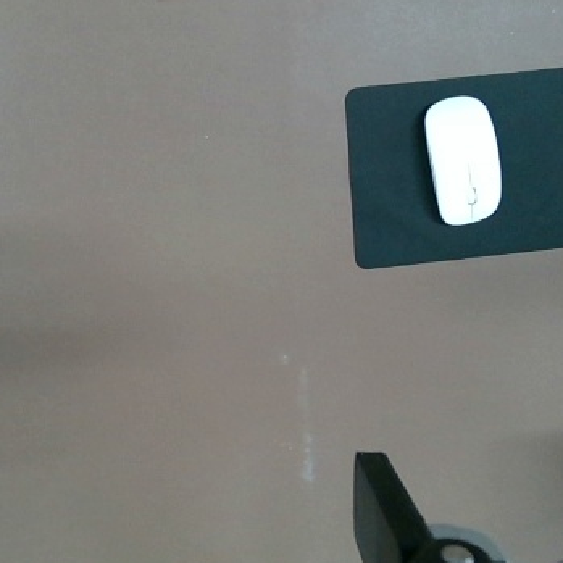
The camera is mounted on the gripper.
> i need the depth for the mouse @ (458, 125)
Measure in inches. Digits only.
21.1
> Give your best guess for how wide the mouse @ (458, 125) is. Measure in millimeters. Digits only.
58
